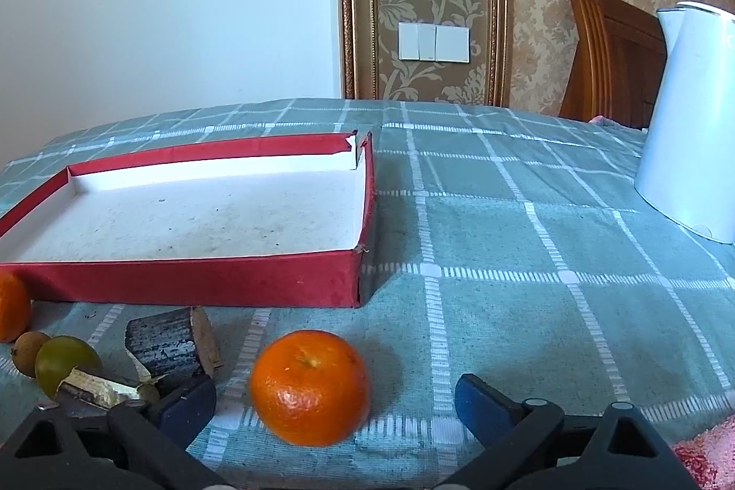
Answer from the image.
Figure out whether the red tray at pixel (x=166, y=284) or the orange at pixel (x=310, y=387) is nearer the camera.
The orange.
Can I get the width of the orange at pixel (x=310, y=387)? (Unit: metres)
0.042 m.
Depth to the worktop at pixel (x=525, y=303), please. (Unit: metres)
0.200 m.
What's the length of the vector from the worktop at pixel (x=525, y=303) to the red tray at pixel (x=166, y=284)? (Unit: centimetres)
19.3 cm.
